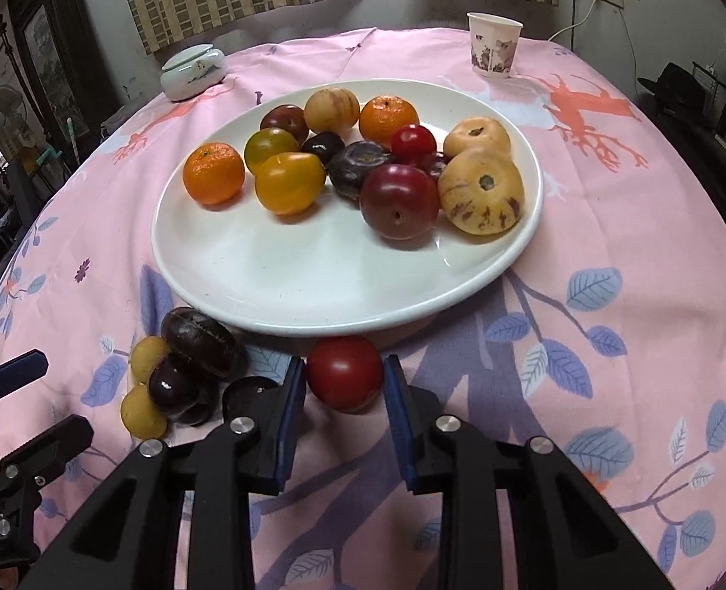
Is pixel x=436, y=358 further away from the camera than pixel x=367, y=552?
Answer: Yes
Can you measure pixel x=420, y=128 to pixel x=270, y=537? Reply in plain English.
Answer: Measured in 3D, the distance from pixel x=420, y=128 to pixel x=270, y=537 is 237 mm.
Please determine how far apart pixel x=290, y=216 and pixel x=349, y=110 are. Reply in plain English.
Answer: A string stretched from pixel x=290, y=216 to pixel x=349, y=110 would measure 89 mm.
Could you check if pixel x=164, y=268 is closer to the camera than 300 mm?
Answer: Yes
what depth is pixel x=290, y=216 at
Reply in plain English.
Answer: The distance from the camera to pixel x=290, y=216 is 192 mm.
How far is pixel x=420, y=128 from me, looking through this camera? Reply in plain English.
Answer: In camera coordinates, pixel x=420, y=128 has a depth of 180 mm.
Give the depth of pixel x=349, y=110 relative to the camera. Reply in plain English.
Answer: Measured from the camera, pixel x=349, y=110 is 196 mm away.
